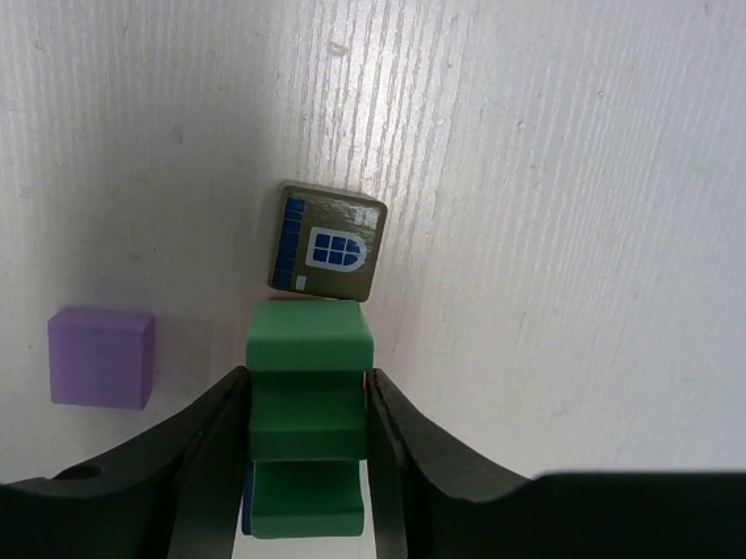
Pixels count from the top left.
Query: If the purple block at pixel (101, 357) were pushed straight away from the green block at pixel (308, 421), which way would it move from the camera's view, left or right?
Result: left
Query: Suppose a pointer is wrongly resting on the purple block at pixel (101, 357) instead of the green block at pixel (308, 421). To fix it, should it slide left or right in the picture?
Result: right
